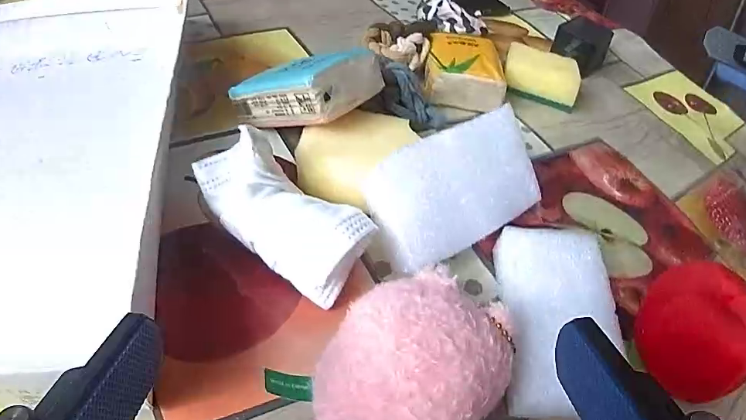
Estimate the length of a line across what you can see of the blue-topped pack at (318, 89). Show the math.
Real size ≈ 8.3 cm
Edge pixels: (236, 110), (382, 74)
Apparent size = √((382 - 236)² + (110 - 74)²) = 150 px
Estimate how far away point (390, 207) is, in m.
0.194
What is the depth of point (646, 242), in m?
0.241
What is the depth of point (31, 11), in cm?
30.2
